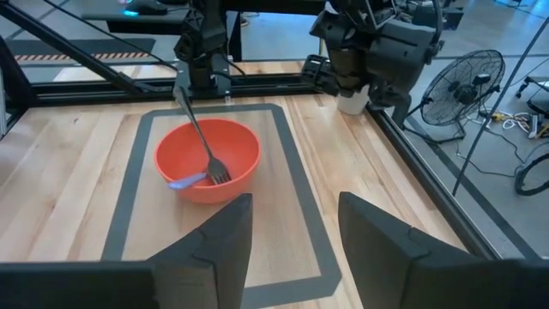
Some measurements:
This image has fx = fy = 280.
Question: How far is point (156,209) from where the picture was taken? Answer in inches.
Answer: approx. 16.0 in

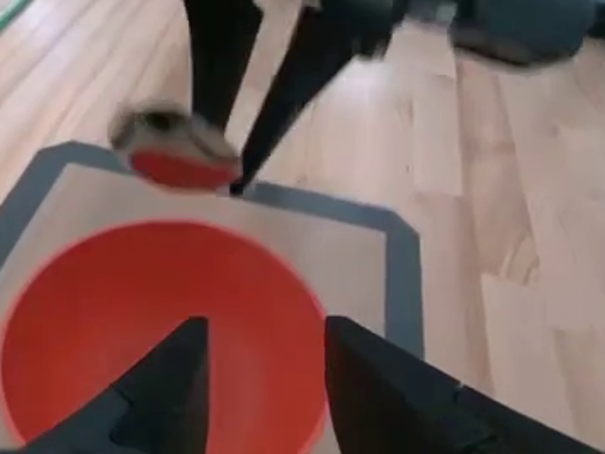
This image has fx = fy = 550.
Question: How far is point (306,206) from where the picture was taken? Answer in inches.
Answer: approx. 16.7 in

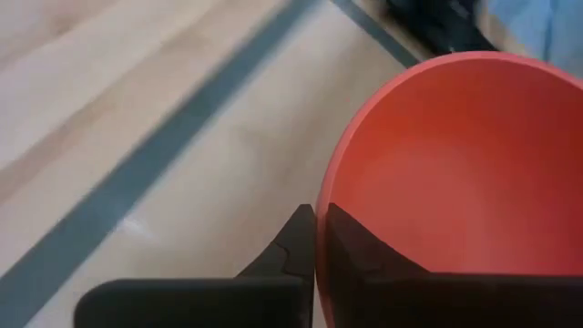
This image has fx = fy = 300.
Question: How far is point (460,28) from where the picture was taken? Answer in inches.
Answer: approx. 13.5 in

